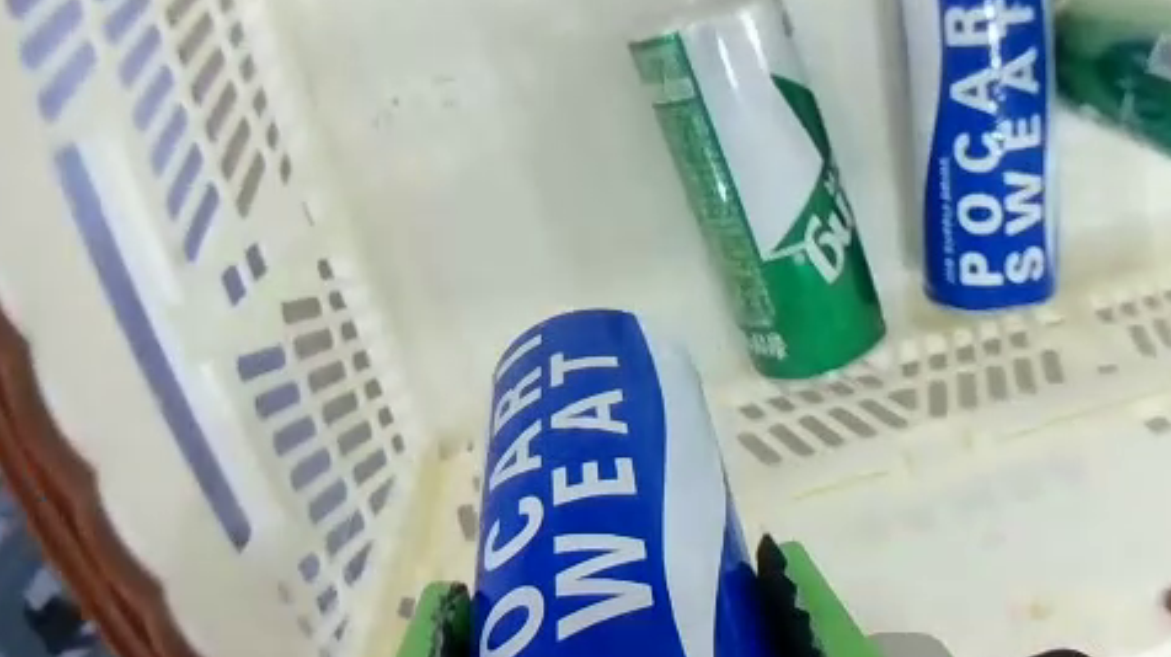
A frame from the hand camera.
The estimated length of the green can at (x=763, y=173) is 13.0 centimeters.
Measured point to point, the blue can at (x=977, y=121) and the green can at (x=763, y=173) are 7.4 centimeters apart.
The camera is separated from the blue can at (x=977, y=121) by 27.1 centimeters.
From the viewpoint of this photo, the green can at (x=763, y=173) is 27.3 centimeters away.
Measured across, the green can at (x=763, y=173) comes to 5.0 centimeters.
